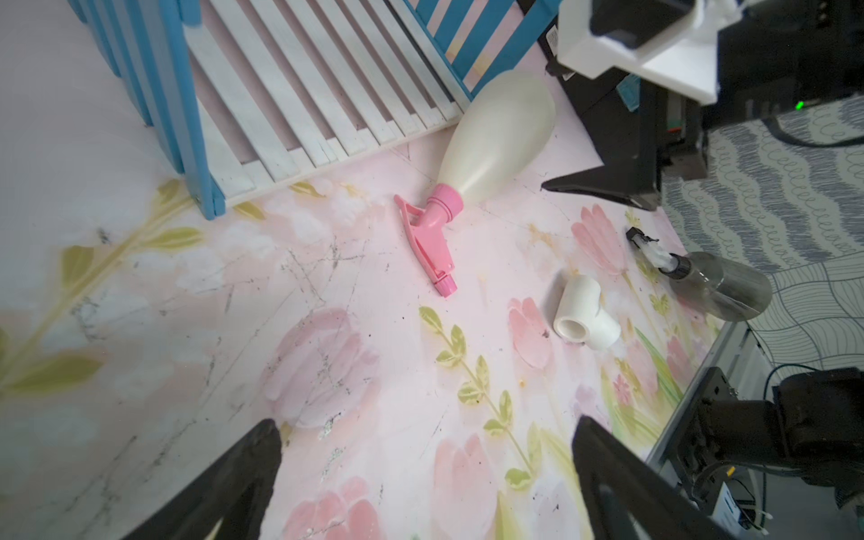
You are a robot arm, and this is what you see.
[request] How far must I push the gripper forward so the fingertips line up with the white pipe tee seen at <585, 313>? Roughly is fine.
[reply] Looks like 18 cm.
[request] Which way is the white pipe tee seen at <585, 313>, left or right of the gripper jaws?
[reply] Should be right.
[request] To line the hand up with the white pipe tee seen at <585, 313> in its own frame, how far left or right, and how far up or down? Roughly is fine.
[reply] You'd move 16 cm to the right and 9 cm down.
